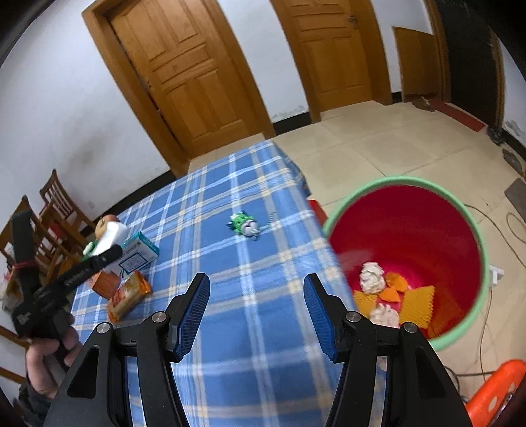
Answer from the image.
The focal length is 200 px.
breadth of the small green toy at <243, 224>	2.6 cm
